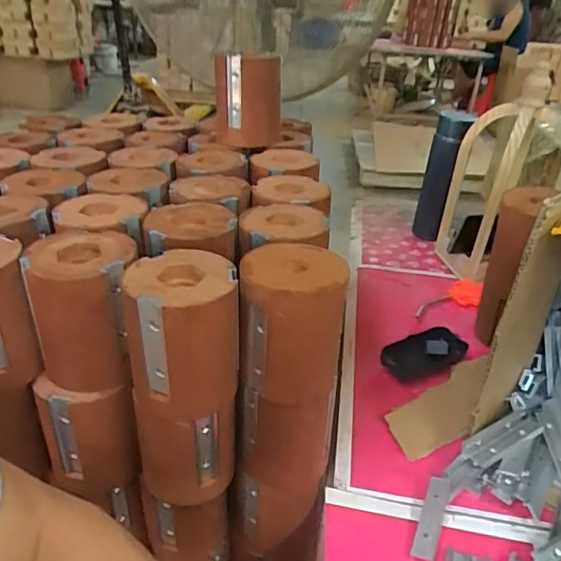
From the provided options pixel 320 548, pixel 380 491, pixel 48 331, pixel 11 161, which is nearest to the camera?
pixel 48 331

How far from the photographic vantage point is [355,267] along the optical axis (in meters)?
0.84

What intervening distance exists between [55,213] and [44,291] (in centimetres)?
11.8

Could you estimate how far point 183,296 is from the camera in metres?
0.33

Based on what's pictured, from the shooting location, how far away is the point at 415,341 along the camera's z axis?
0.63 metres

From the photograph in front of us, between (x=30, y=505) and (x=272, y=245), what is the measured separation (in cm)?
23.8

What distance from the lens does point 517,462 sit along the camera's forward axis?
1.597 feet

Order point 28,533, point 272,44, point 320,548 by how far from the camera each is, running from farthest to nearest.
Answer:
point 272,44 > point 320,548 > point 28,533

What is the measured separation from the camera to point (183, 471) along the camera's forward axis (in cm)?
39.9

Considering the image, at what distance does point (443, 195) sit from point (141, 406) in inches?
26.96

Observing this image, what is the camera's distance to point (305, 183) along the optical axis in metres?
0.52

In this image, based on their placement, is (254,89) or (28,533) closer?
(28,533)

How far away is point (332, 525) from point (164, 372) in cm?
21.4

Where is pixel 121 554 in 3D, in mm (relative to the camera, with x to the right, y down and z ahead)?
(-96, 167, 311)

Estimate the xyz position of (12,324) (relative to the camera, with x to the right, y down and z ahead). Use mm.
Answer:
(-194, 32, 370)

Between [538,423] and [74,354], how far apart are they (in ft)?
1.47

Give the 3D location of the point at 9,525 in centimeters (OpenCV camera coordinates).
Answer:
(-15.8, 14.3, 29.8)

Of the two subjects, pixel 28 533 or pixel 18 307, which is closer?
pixel 28 533

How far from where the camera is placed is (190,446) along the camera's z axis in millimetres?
384

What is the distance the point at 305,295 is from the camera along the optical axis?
0.34m

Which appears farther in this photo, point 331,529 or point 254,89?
point 254,89

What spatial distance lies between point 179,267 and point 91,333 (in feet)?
0.25

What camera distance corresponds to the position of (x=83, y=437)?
0.41 m
